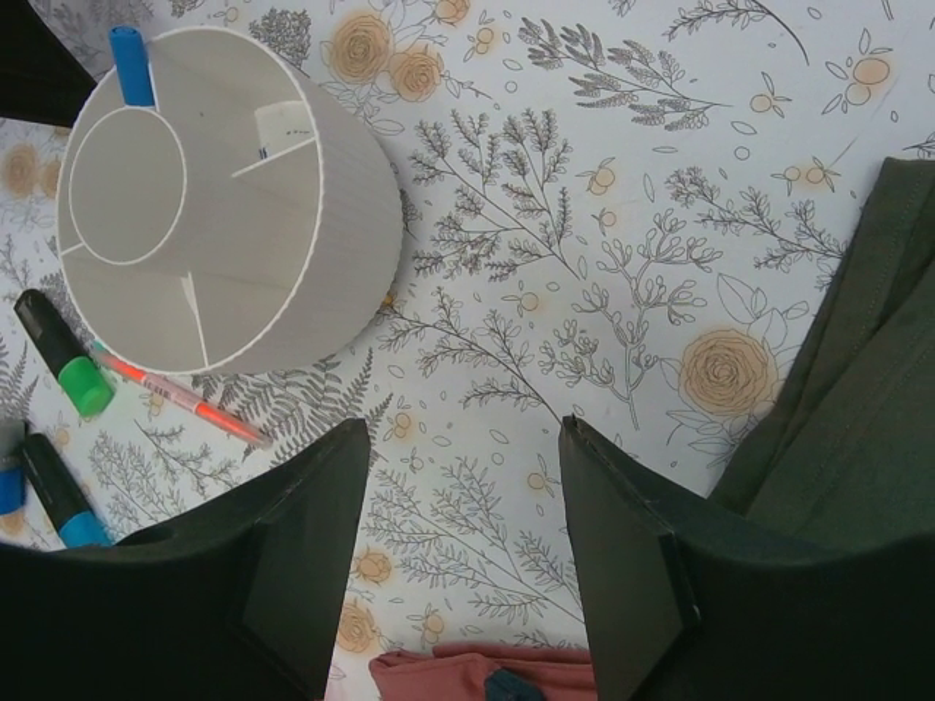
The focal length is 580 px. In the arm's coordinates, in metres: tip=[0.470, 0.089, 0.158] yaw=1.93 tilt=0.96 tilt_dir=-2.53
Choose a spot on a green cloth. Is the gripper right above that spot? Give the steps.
Green cloth: at (833, 470)
Where the gripper would land: (561, 407)
Offset right in the image: about 0.110 m
Offset up in the image: about -0.021 m
Image right, in the arm's axes = (cos(yaw), sin(yaw)) = (cos(1.93), sin(1.93)) = (-0.352, 0.936)
Image up, in the arm's axes = (-sin(yaw), cos(yaw)) = (-0.936, -0.352)
Move = offset right * image right + offset up * image up = 0.110 * (-0.352, 0.936) + (-0.021) * (-0.936, -0.352) = (-0.019, 0.110) m
Target = tip + move = (0.470, 0.089) + (-0.019, 0.110) = (0.451, 0.199) m
Length of the move = sqrt((-0.019)^2 + 0.110^2) = 0.112 m
Lined up (within 0.02 m)? 0.112 >= 0.02, so no
